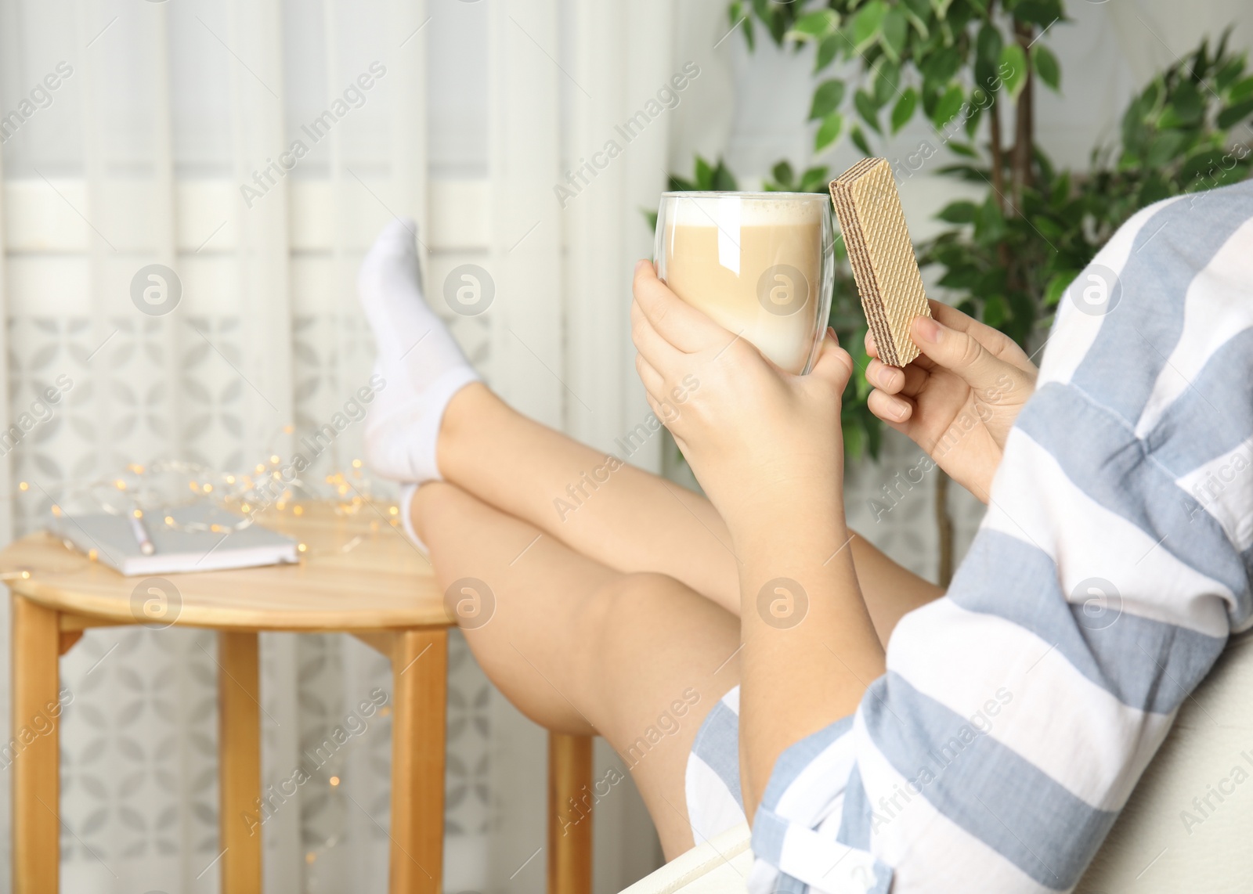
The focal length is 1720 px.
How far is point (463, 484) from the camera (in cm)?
132.3
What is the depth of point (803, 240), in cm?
89.9
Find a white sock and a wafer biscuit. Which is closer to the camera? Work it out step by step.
White sock: at (407, 359), depth ≈ 141.4 cm
Wafer biscuit: at (881, 256), depth ≈ 85.2 cm
Compare the depths: 85.2 < 141.4
Closer to the camera: wafer biscuit
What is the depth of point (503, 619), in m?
1.134
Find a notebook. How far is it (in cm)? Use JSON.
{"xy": [177, 541], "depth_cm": 126.9}
